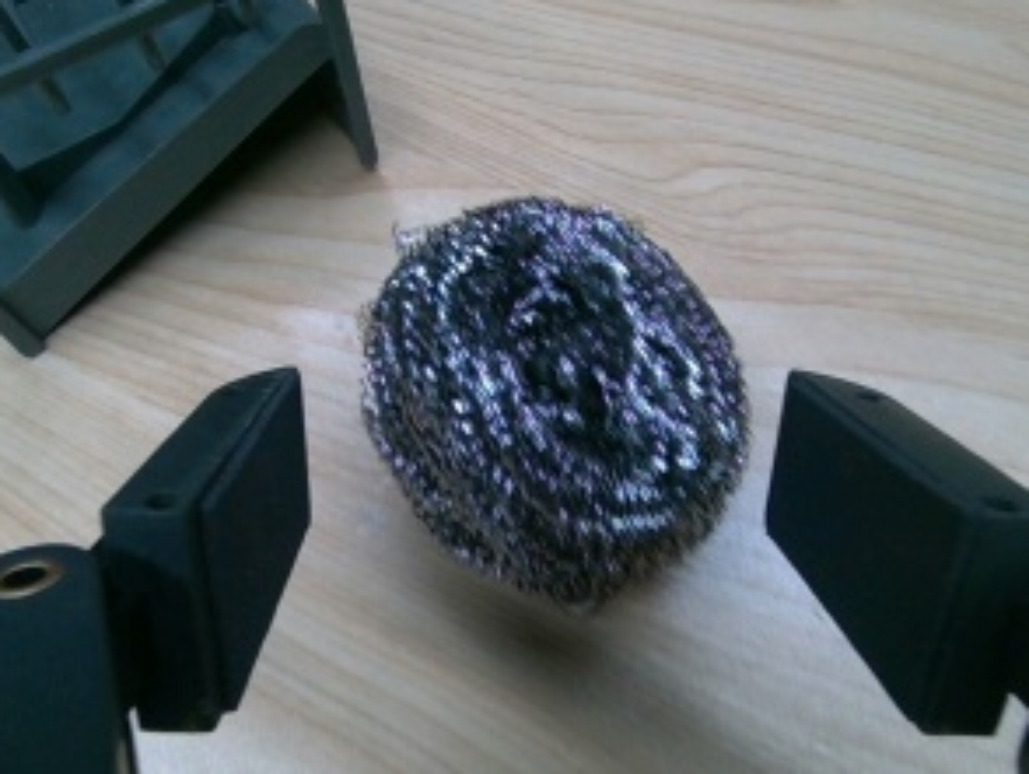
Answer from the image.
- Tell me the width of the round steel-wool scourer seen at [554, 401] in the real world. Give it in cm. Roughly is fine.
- 6 centimeters
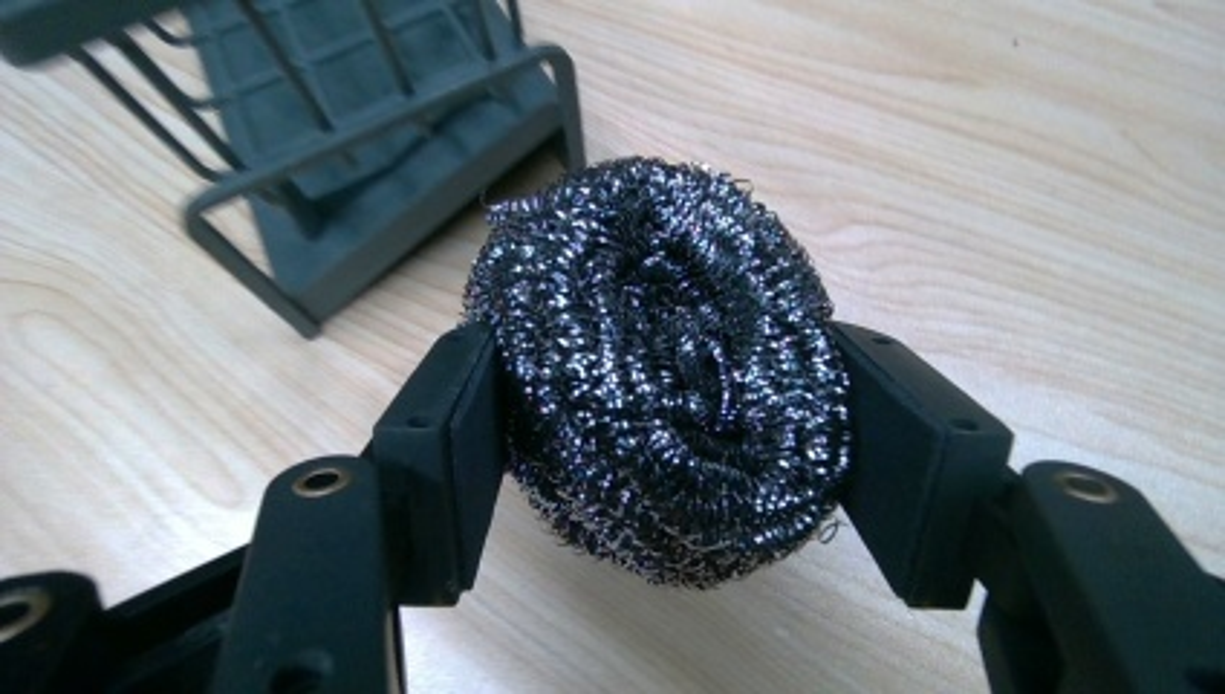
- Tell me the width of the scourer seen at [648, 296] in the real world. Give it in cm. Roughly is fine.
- 5 centimeters
